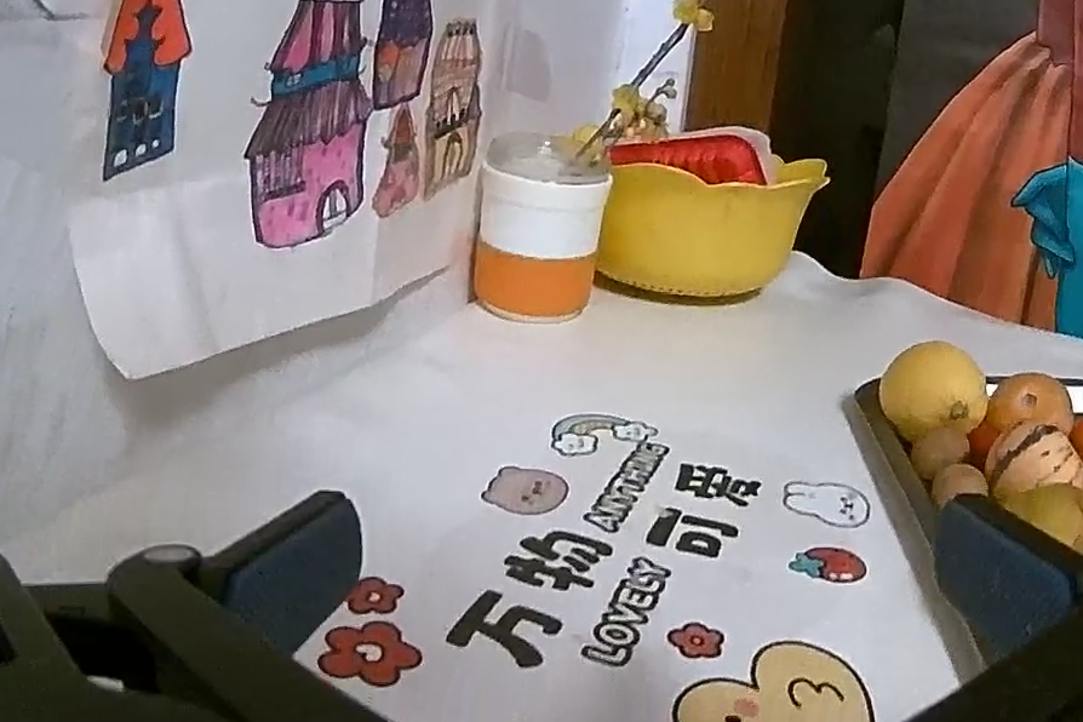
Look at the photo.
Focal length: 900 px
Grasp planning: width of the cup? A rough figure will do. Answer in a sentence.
The width of the cup is 8cm.

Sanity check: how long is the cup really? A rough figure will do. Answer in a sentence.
The real-world length of the cup comes to approximately 12cm.

